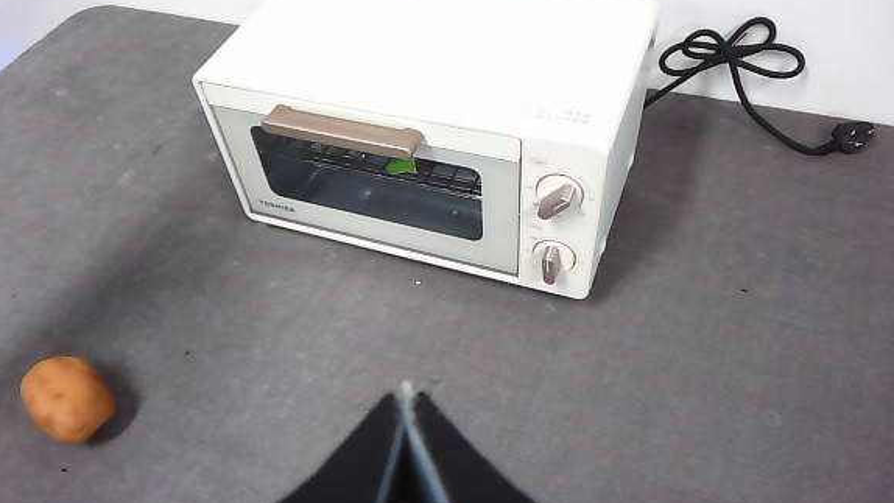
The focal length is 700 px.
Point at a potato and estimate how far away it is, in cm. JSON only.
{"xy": [69, 400], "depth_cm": 58.4}
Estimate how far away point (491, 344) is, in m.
0.643
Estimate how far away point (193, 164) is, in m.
0.845
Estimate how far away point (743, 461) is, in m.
0.553
